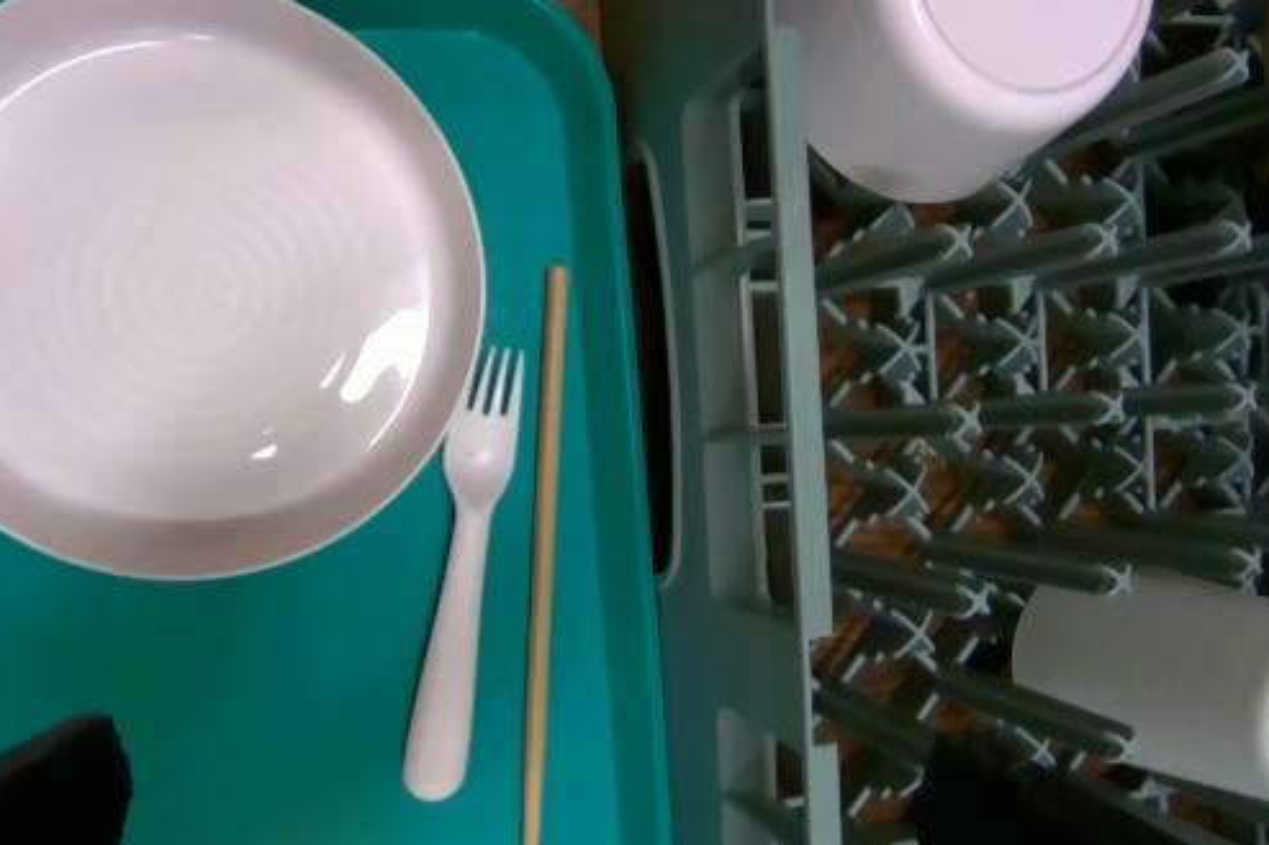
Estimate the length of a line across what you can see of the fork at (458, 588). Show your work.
Actual size ≈ 15.9 cm
Edges: (426, 800), (495, 350)
Size in pixels = sqrt((495 - 426)^2 + (800 - 350)^2) = 455 px
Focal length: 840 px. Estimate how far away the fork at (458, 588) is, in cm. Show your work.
Distance = focal length * actual size / size in pixels = 840 * 15.9 / 455 = 29.4 cm
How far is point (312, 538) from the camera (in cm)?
26.8
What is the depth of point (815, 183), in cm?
29.9
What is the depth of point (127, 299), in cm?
26.7
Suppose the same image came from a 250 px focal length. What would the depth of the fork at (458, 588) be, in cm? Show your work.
Distance = focal length * actual size / size in pixels = 250 * 15.9 / 455 = 8.7 cm
